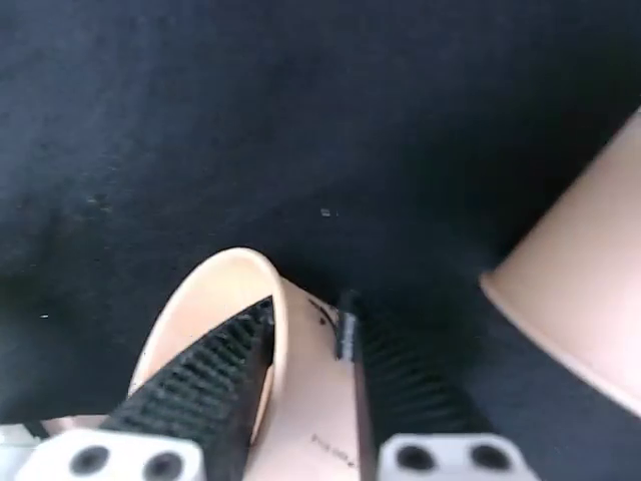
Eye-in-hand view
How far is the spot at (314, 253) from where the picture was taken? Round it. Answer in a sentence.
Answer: The camera is 16 centimeters from the spot at (314, 253).
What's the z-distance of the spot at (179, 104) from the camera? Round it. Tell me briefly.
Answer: Somewhere near 14 centimeters.
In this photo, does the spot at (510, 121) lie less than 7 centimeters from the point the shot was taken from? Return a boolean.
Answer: False
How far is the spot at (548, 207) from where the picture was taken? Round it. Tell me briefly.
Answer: 15 centimeters, roughly.
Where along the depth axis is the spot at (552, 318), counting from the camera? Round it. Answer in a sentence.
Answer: I'd say 11 centimeters.
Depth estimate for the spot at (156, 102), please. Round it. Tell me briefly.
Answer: 14 centimeters from the camera.
